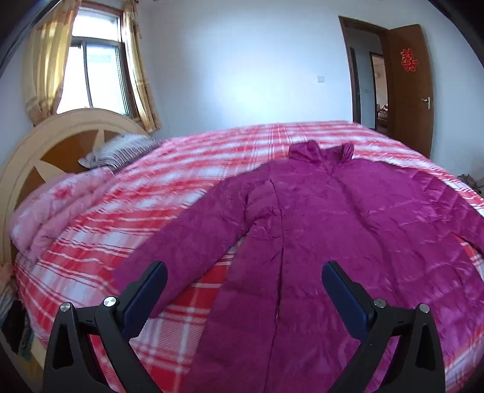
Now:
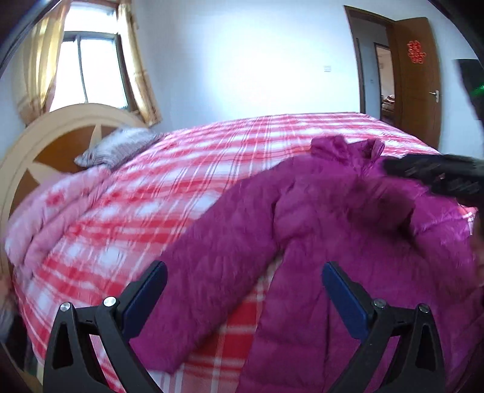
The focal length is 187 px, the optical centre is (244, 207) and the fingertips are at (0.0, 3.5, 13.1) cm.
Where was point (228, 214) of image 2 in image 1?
[211, 204]
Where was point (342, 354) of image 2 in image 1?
[292, 305]
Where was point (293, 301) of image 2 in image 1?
[254, 264]
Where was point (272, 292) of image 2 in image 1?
[238, 258]
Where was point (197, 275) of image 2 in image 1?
[182, 247]
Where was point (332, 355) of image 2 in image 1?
[283, 306]
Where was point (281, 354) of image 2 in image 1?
[241, 305]
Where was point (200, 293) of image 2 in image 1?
[182, 260]
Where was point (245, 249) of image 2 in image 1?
[222, 228]
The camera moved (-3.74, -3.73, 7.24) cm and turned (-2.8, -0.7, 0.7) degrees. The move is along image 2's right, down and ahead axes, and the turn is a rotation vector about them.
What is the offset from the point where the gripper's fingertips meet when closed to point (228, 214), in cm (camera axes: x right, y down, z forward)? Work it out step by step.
In image 1: (211, 204)
Lens distortion: small
With the camera's turn undone = (211, 204) rotated by (2.8, 0.7, -0.7) degrees = (213, 195)
Disparity in y = 195 - 214 = -19 px
Pixels from centre = 195 - 207 = -12 px
Depth = (focal length * move down - pixels from centre * move ahead) / disparity = (187 * (-3.73) - (-12) * 7.24) / (-19) = (-697.51 - (-86.88)) / (-19) = -610.63 / (-19) = 32.1 cm
Right of the camera = (x - centre x) * depth / focal length = (228 - 244) * 32.1 / 187 = -2.7 cm
Down from the camera = (y - centre y) * depth / focal length = (214 - 207) * 32.1 / 187 = 1.2 cm
From the fingertips = (right, down, depth) - fingertips = (-2.7, 1.2, 32.1) - (0.0, 3.5, 13.1) = (-2.7, -2.3, 19.0) cm
If I closed now, would that point be between the fingertips? no
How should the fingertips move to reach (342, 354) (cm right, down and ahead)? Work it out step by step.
In image 1: (292, 305)
Lens distortion: too large to triangulate
Depth ~ 11.7 cm
Right of the camera ~ 9.4 cm
Down from the camera ~ 13.9 cm
From the fingertips = (right, down, depth) - fingertips = (9.4, 13.9, 11.7) - (0.0, 3.5, 13.1) = (9.4, 10.4, -1.4) cm
If I closed now, would that point be between the fingertips? no
